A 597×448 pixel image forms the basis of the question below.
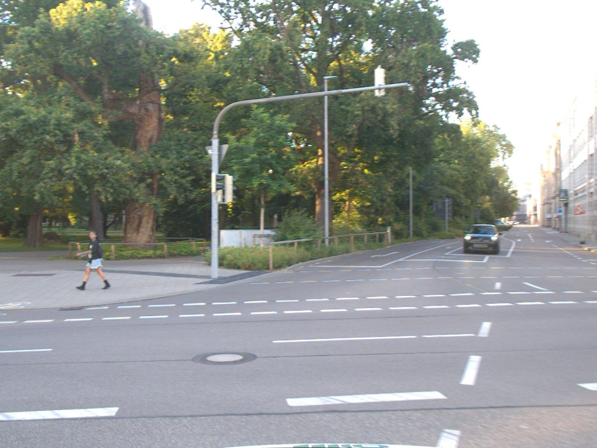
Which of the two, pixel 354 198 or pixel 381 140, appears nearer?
pixel 381 140

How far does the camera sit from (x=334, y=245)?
99.3 ft

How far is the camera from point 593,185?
172ft

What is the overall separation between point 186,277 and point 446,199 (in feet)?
148

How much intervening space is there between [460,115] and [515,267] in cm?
1435

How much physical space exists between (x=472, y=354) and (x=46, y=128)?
22.7 m

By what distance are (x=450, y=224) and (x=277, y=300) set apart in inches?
2192

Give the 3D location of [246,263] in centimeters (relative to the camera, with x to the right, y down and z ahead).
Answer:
(-189, 134, 2190)

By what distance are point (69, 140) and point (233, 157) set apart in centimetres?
759

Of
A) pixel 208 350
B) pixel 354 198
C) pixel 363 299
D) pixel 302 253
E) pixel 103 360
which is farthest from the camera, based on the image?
pixel 354 198

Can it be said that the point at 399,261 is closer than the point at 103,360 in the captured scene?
No

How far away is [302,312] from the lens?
11.7 meters

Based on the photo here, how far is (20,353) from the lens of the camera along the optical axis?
27.2ft

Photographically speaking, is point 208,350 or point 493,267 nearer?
point 208,350

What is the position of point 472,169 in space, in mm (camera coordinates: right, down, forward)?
(19247, -5732, 66034)

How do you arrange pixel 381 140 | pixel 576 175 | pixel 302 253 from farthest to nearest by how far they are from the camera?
pixel 576 175
pixel 381 140
pixel 302 253

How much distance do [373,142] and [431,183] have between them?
21.3m

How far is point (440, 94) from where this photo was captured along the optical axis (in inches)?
1425

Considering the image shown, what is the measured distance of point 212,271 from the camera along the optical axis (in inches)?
874

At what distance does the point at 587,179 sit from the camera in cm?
5801

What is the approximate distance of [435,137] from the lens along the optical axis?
3851 centimetres

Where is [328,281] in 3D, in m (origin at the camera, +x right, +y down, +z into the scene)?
(0.89, 1.61, 17.69)

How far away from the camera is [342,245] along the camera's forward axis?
3140cm
